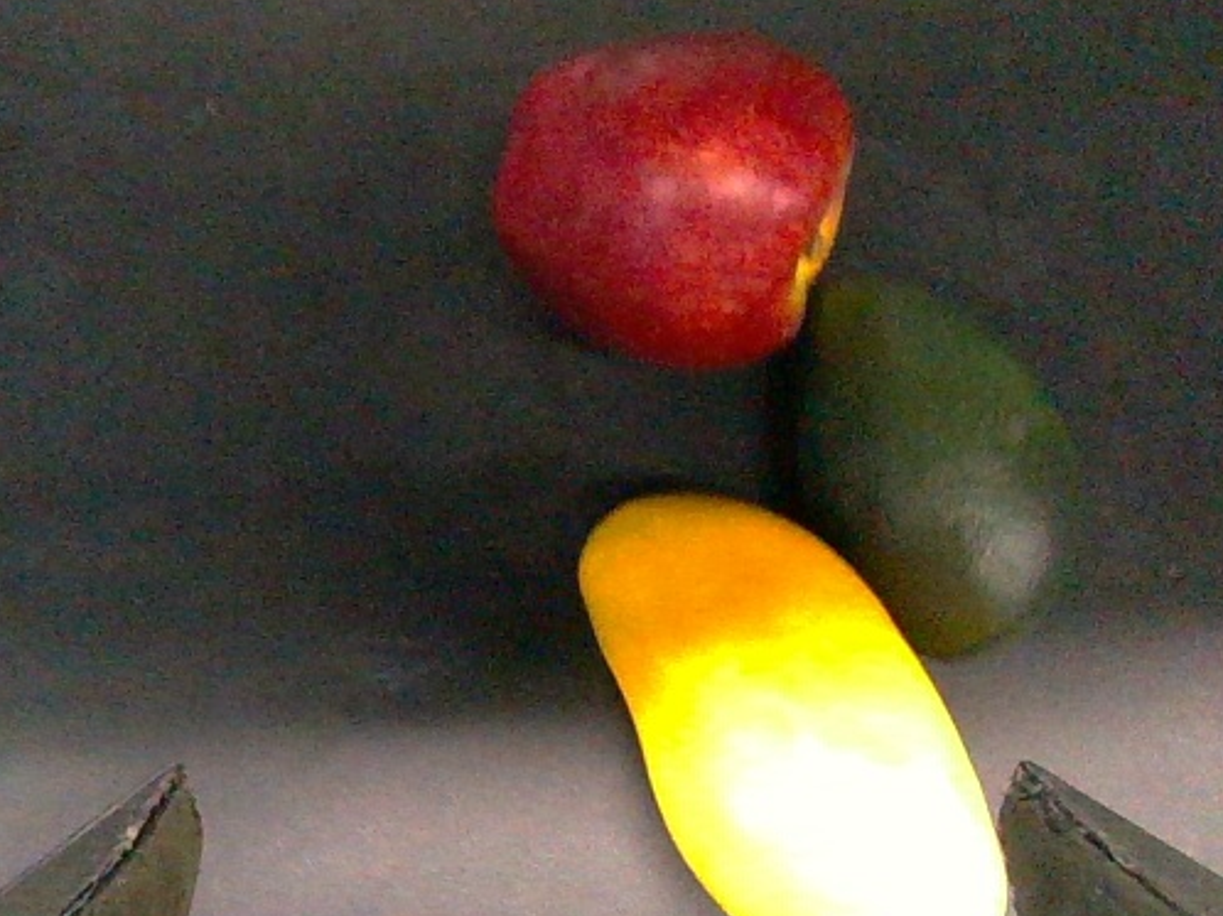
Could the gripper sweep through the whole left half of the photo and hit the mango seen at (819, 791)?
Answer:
no
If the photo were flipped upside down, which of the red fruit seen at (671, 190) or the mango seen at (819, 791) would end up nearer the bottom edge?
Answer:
the red fruit
